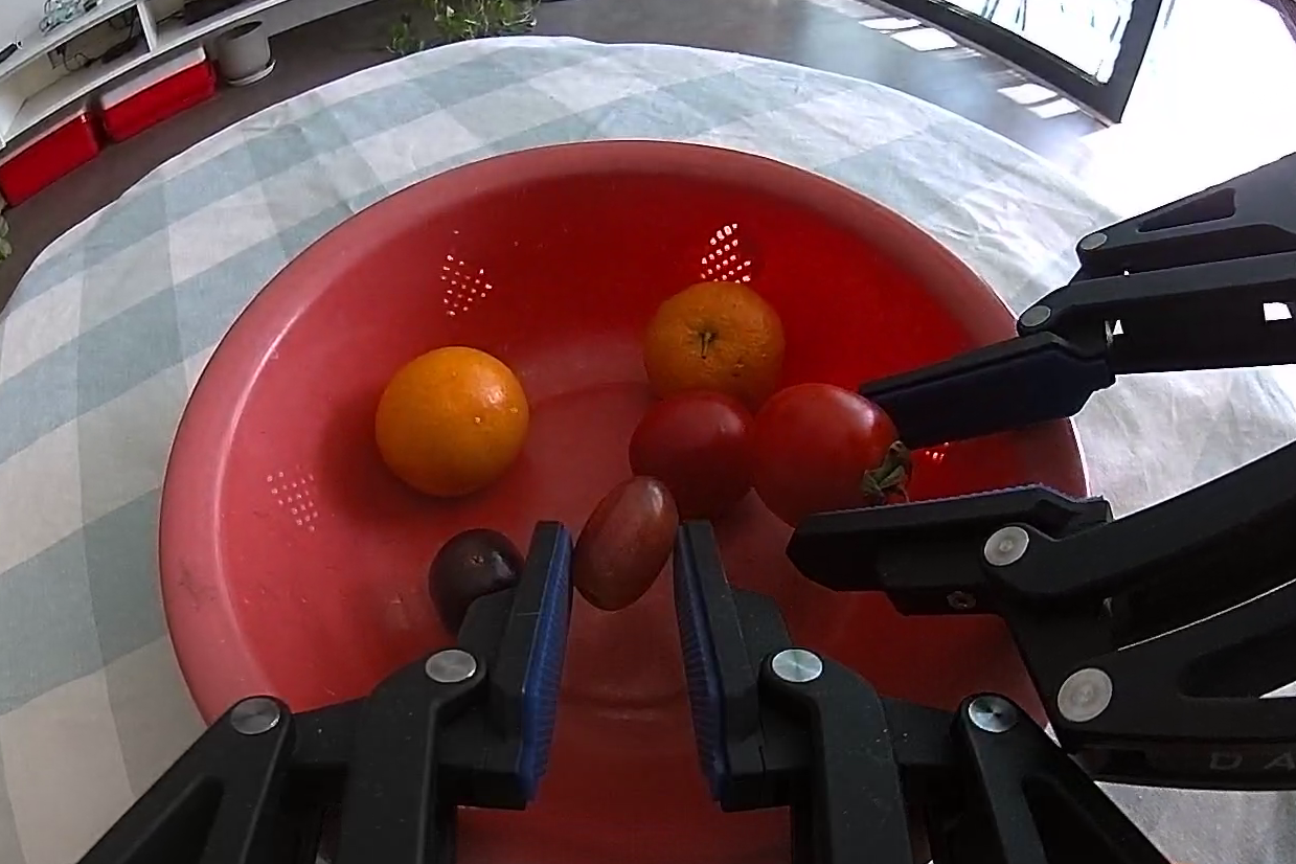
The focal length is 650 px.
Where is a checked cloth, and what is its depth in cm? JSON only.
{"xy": [118, 251], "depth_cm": 25.0}
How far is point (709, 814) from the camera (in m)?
0.096
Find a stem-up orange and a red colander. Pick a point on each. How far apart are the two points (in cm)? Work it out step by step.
Stem-up orange: pixel (713, 343), depth ≈ 16.9 cm
Red colander: pixel (308, 378), depth ≈ 14.8 cm
Offset in the image plane ≈ 10.3 cm
Depth offset = 16.9 - 14.8 = 2.1 cm
Distance = sqrt(offset in the image plane^2 + depth offset^2) = sqrt(10.3^2 + 2.1^2) = 10.5 cm
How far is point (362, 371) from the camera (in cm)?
16.3
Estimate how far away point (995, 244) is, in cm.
25.0
